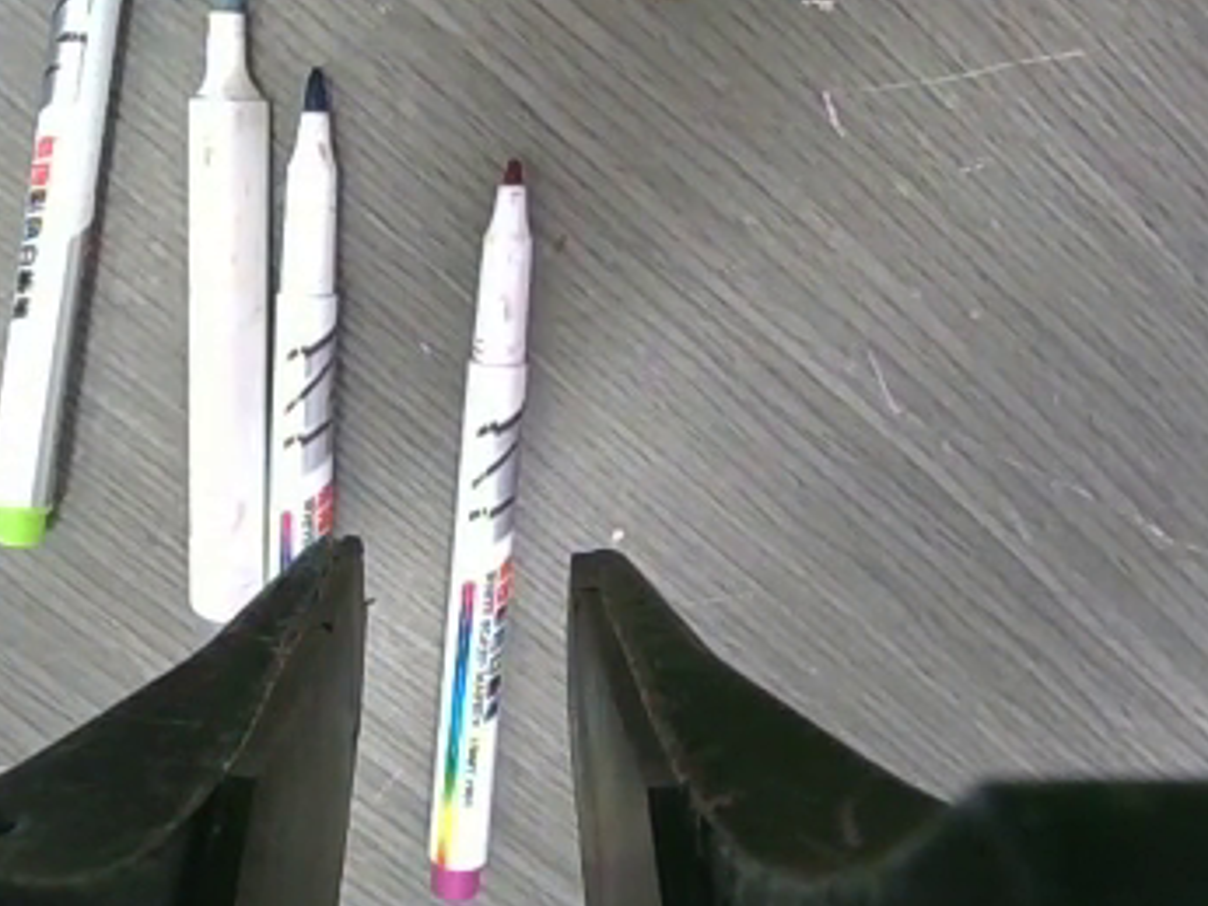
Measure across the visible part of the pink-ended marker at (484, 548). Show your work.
Actual span ≈ 13.1 cm
Opposite edges: (455, 901), (516, 162)
Span in the image = √((516 − 455)² + (901 − 162)²) = 742 px
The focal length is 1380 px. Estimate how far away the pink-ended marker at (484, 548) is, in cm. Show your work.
Distance from the camera = focal length × actual span / span in the image = 1380 × 13.1 / 742 = 24.4 cm
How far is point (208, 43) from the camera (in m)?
0.21
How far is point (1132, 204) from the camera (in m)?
0.24
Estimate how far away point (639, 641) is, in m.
0.11
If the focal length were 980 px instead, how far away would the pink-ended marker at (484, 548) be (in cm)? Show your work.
Distance from the camera = focal length × actual span / span in the image = 980 × 13.1 / 742 = 17.3 cm
